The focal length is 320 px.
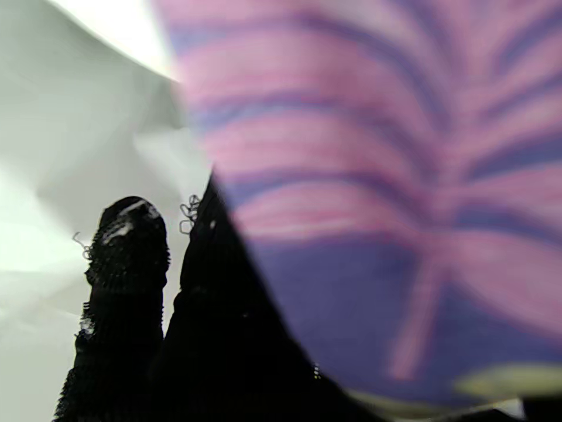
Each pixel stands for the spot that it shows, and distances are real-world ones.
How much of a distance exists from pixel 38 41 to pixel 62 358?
22.78 inches

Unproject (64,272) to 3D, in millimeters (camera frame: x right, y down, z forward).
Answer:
(-422, 119, 587)

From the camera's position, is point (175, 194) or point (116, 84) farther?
point (175, 194)

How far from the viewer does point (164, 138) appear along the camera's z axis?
2.266 ft

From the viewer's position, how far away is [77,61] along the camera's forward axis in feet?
1.582

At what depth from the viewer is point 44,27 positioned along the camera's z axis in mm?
436

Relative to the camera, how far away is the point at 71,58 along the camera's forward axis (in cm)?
47.4

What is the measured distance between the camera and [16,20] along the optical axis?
1.340 feet

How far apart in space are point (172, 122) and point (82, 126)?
0.208m

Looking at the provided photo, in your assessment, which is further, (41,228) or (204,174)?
(204,174)

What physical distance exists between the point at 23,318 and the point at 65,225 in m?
0.202

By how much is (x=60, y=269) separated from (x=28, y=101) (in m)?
0.310

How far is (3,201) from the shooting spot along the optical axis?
1.470 feet

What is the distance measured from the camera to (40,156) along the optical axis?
471 millimetres

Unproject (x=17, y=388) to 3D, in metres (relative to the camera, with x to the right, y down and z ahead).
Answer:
(-0.501, 0.339, 0.561)

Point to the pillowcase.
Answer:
(416, 175)

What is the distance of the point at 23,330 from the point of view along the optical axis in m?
0.561

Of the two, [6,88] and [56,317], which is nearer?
[6,88]
